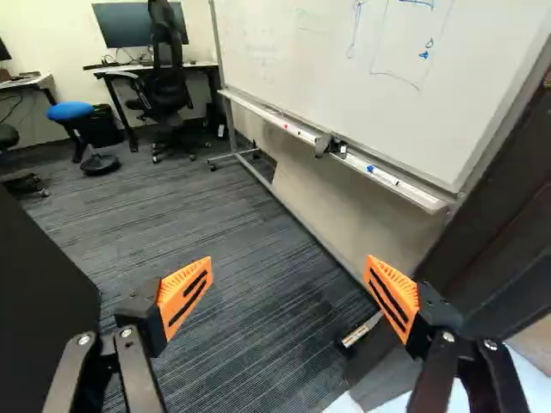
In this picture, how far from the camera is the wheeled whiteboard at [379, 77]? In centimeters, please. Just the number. 60.6
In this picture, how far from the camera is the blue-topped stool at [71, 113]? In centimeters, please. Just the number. 160.5
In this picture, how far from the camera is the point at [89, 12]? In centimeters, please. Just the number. 190.4
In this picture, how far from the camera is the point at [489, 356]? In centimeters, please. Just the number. 9.1
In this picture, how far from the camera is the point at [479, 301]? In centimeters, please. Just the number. 28.4
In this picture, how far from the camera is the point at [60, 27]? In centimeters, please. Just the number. 186.1
